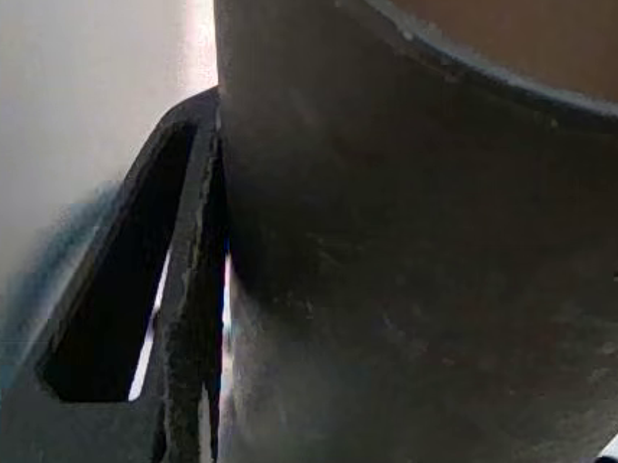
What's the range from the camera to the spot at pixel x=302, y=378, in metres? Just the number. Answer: 0.121
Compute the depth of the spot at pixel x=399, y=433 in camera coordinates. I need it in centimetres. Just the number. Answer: 11.9
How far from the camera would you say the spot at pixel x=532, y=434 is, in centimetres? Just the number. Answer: 11.4
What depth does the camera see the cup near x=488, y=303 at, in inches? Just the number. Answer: 3.5
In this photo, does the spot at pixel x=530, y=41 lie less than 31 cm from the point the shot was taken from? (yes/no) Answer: yes
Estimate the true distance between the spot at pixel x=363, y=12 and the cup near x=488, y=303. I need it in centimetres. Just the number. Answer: 3.4
